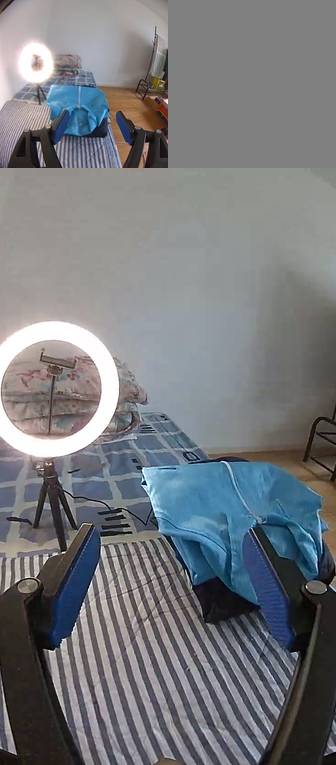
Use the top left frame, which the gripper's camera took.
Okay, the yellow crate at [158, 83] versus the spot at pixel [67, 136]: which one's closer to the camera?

That's the spot at pixel [67, 136].

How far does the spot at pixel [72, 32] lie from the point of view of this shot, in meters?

I'd say 1.366m.

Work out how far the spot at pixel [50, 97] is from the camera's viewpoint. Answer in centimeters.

That's 41.1cm.

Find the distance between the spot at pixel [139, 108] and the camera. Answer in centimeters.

Roughly 107.9cm from the viewpoint.

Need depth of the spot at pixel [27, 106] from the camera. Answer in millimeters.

Close to 549mm.

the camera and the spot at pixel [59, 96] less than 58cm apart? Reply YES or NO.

YES.

